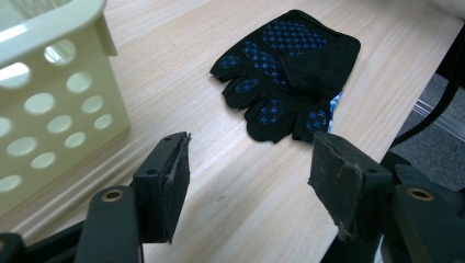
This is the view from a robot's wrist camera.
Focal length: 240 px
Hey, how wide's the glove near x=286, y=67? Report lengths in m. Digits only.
0.085
